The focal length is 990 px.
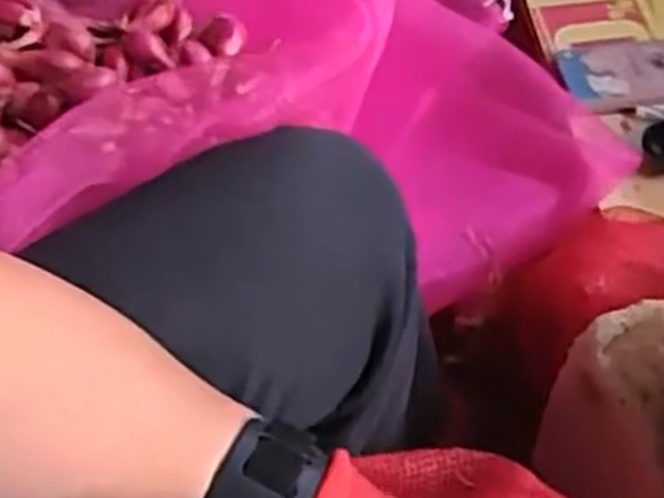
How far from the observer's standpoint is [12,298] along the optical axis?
0.376 m

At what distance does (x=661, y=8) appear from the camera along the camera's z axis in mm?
992

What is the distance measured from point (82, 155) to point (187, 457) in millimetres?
242

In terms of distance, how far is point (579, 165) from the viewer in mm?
858

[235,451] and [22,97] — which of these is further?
[22,97]

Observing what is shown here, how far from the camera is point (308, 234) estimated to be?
462mm

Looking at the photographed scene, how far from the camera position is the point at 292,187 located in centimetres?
46.8

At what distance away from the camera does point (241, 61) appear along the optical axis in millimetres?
668

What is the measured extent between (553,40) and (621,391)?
0.451 meters

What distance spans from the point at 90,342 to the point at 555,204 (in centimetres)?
53.3

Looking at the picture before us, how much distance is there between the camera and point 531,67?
2.817 feet

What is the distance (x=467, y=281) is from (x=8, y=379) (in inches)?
18.66

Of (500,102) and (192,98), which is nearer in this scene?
(192,98)

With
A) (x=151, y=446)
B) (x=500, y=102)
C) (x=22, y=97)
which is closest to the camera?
(x=151, y=446)

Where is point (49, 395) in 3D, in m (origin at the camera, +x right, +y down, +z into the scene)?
(-0.105, 0.054, 0.365)

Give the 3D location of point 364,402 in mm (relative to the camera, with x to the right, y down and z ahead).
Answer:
(16, 76, 501)

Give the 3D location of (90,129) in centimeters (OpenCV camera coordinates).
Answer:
(-14.3, -7.1, 57.9)

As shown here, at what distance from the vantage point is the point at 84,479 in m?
0.375

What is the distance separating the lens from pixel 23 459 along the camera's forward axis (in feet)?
1.221

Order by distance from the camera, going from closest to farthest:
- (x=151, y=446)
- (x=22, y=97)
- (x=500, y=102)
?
(x=151, y=446)
(x=22, y=97)
(x=500, y=102)

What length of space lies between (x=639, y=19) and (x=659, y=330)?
0.468 meters

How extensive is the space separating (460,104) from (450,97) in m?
0.011
